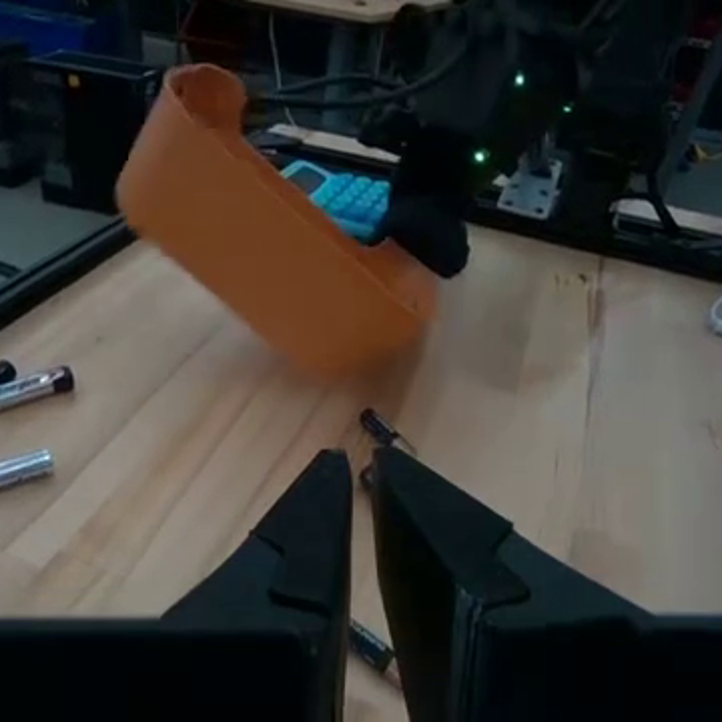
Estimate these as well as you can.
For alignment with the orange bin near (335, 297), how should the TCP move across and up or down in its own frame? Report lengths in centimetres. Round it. Move 1 cm right and 4 cm down.
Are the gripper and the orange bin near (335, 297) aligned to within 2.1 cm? no
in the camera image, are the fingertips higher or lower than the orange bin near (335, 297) The fingertips are lower in the camera image.
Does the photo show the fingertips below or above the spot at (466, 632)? The fingertips appear above the spot at (466, 632) in the photo.
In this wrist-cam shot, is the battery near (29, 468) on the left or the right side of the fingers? Should be left.
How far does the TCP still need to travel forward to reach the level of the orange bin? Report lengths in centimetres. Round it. 27 cm from the fingertips.
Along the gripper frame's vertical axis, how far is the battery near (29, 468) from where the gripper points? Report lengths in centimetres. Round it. It's 11 cm down.
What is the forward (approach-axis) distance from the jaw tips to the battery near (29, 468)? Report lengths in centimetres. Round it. Approx. 20 cm.
